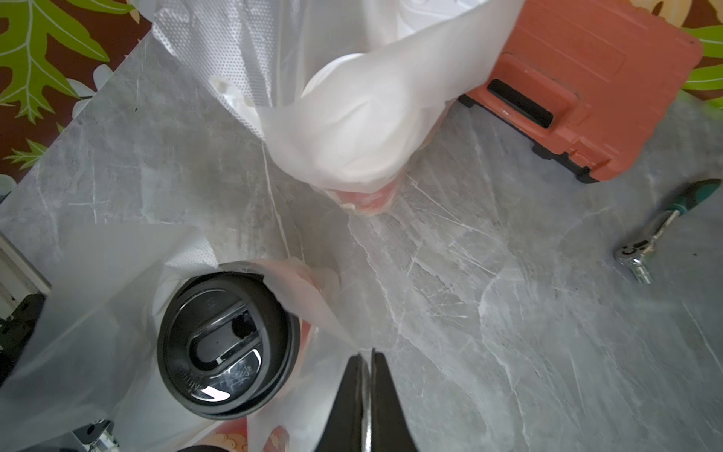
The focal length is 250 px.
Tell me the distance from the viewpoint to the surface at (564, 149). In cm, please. 29.8 centimeters.
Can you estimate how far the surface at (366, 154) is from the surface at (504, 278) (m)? 0.259 meters.
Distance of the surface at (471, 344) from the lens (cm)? 30.9 centimeters.
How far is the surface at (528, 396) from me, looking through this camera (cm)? 29.6 centimeters.
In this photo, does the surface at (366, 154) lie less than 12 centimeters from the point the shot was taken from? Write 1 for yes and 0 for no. 0
